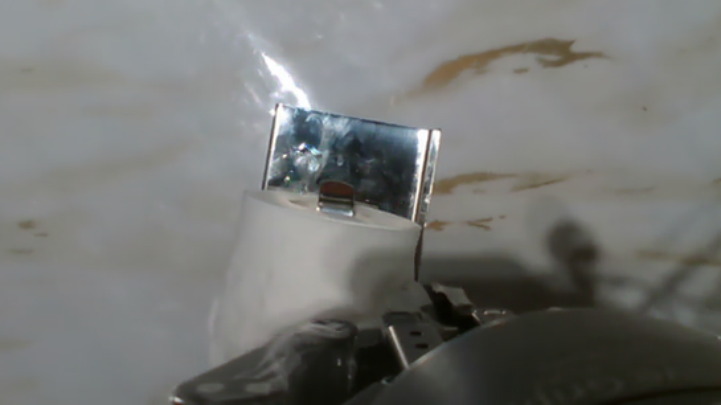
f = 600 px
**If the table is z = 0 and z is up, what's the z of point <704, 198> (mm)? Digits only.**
0

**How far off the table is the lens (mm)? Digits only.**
369

